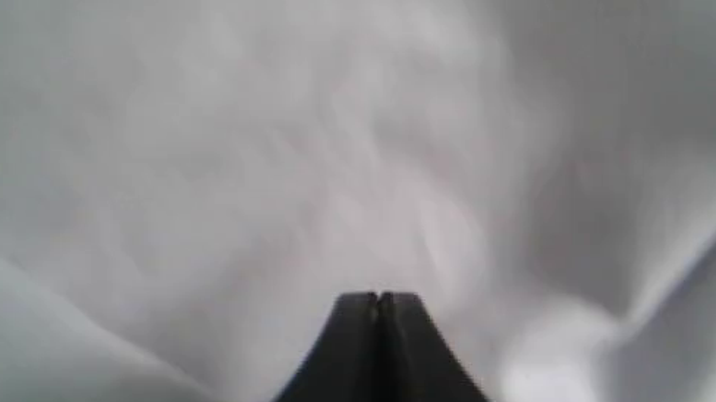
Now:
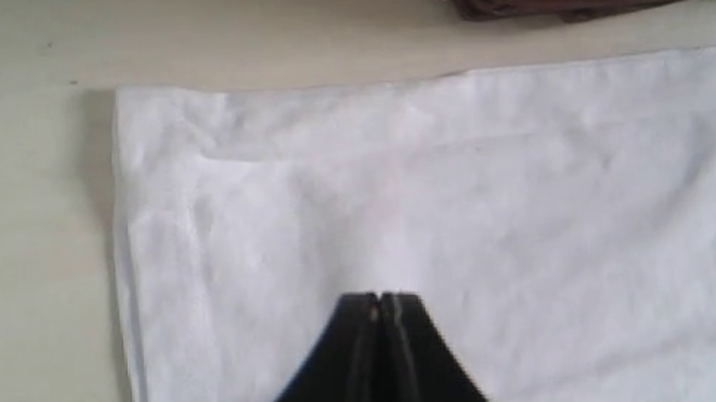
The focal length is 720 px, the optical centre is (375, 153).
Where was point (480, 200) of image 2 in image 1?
out of view
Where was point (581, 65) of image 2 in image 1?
out of view
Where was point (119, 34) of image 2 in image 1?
out of view
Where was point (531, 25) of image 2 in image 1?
out of view
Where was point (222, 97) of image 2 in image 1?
out of view
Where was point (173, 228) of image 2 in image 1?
out of view
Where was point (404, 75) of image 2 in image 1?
out of view
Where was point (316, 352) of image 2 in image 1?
on the gripper
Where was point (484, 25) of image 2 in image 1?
out of view
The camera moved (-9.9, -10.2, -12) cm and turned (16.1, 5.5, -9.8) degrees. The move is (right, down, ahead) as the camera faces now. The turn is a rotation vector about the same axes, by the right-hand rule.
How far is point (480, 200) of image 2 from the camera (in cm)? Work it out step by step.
Same point in image 1: out of view, so can't triangulate
Depth ~ 26.9 cm
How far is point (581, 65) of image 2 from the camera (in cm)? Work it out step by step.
Same point in image 1: out of view, so can't triangulate
Depth ~ 28.8 cm
